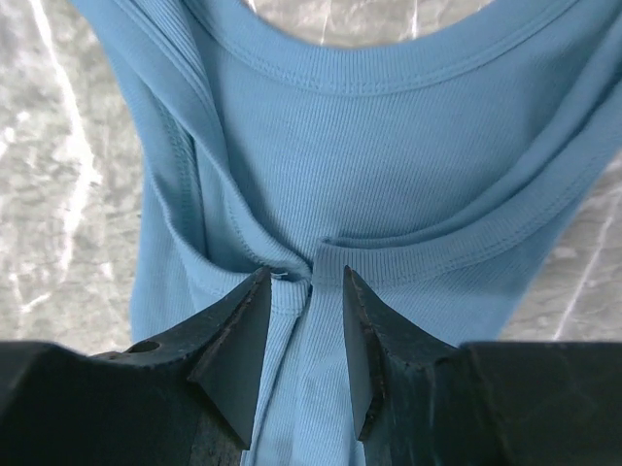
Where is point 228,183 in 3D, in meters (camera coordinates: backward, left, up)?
(-0.174, 0.041, 0.022)

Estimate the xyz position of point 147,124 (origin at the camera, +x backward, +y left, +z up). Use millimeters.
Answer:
(-174, 79, 49)

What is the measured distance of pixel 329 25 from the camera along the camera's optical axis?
0.528ft

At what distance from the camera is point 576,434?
0.03 meters

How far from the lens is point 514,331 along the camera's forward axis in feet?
0.59

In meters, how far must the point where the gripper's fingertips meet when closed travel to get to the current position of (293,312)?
0.05

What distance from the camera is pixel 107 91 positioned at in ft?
0.62

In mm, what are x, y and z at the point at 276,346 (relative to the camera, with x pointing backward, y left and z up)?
(-201, 22, -61)

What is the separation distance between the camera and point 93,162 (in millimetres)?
202

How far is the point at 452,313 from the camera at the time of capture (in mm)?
178

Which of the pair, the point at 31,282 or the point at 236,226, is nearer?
the point at 236,226

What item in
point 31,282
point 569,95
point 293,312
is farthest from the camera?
point 31,282

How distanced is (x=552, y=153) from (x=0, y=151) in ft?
0.92

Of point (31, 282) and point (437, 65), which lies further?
point (31, 282)

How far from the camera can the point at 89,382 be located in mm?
40

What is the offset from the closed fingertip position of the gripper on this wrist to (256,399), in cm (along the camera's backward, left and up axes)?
(2.7, 1.5, -3.6)

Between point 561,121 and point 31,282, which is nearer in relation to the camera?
point 561,121

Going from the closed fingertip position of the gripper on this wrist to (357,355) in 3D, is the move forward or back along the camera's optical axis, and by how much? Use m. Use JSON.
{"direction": "back", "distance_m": 0.054}

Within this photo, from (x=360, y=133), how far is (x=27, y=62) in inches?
6.89

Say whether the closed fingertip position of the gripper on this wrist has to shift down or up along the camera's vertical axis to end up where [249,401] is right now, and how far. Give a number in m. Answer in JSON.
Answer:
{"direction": "down", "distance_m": 0.031}

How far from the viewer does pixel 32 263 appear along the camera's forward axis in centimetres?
22.9

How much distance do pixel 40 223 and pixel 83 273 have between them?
0.04m

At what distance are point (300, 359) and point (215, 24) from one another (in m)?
0.17

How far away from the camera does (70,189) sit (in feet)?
0.69

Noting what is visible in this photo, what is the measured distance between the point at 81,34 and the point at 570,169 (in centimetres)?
23.3

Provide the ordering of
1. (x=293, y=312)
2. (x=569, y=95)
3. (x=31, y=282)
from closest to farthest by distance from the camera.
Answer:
1. (x=569, y=95)
2. (x=293, y=312)
3. (x=31, y=282)

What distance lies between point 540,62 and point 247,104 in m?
0.12
